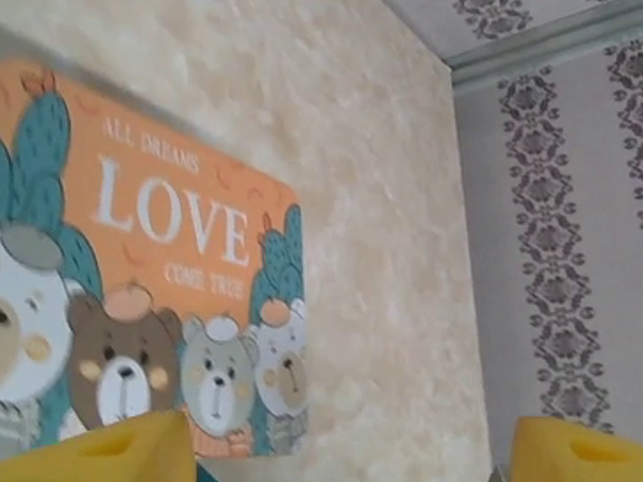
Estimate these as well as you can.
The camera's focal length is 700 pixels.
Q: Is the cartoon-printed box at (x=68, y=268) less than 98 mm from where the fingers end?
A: No.
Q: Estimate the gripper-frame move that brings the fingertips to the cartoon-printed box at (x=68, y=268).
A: 93 mm left, then 50 mm down, then 126 mm forward.
